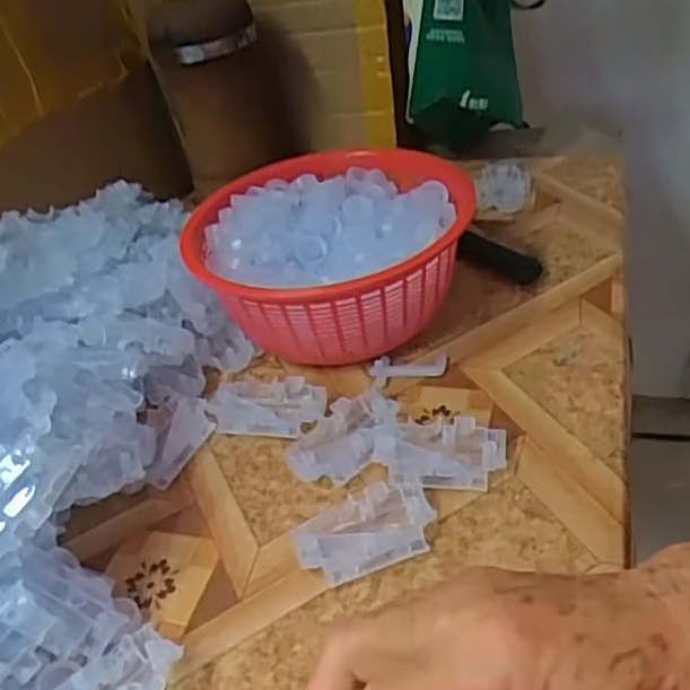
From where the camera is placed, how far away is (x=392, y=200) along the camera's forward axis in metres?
0.561

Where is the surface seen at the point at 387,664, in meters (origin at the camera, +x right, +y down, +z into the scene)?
(0.015, 0.110, 0.263)

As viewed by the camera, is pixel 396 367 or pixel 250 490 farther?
pixel 396 367

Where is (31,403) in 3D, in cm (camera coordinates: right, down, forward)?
(-15.9, 3.0, 39.2)

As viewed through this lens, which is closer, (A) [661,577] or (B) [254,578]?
(A) [661,577]

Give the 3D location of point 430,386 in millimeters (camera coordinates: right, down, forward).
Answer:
(53, 26, 475)

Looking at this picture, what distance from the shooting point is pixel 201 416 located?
0.474m

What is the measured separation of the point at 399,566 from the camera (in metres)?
0.367

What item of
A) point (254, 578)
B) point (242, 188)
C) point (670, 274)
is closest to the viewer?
point (254, 578)

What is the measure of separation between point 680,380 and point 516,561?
1.340m

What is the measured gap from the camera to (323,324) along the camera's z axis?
0.466 metres

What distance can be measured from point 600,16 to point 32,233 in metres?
0.626

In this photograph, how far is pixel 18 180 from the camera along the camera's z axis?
2.461 feet

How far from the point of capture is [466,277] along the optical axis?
0.575m

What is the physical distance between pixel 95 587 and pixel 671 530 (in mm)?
1334

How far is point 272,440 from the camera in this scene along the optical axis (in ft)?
1.501

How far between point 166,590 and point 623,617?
0.737ft

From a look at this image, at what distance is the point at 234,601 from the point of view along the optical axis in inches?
14.65

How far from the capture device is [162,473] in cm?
44.6

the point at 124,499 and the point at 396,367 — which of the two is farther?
the point at 396,367

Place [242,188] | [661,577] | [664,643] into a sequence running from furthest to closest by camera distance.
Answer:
[242,188] → [661,577] → [664,643]

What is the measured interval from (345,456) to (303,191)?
242 millimetres

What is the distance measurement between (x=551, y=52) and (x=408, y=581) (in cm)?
67.3
